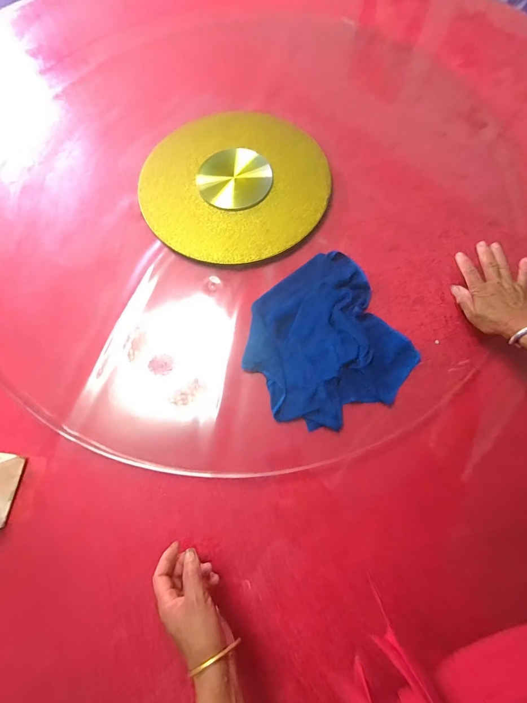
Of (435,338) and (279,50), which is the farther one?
(279,50)

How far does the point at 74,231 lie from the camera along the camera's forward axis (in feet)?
2.067

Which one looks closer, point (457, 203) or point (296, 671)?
point (296, 671)

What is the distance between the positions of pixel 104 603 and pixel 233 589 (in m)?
0.188

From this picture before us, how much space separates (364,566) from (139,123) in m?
0.937

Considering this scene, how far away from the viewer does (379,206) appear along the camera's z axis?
2.071 feet

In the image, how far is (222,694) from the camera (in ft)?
1.058

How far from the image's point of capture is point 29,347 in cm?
55.8

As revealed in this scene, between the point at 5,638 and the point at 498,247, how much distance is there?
3.018 ft

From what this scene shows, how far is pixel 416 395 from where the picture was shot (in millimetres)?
507

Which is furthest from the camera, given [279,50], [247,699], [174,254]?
[279,50]

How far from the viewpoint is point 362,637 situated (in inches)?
16.50

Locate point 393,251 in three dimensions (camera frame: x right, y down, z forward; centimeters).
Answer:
(24.0, -18.4, 60.2)

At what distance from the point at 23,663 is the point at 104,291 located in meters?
0.549

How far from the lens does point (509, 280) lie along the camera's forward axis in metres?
0.498

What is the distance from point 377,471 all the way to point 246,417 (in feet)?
0.716

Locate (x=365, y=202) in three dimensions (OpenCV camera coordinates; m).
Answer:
(0.197, -0.288, 0.629)

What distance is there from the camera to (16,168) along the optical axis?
0.684 meters

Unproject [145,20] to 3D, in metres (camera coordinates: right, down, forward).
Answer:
(-0.360, -1.009, 0.993)

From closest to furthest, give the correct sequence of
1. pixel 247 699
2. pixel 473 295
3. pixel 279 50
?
pixel 247 699 → pixel 473 295 → pixel 279 50

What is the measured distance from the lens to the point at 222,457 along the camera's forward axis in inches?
19.74

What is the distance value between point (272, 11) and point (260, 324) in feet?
3.303
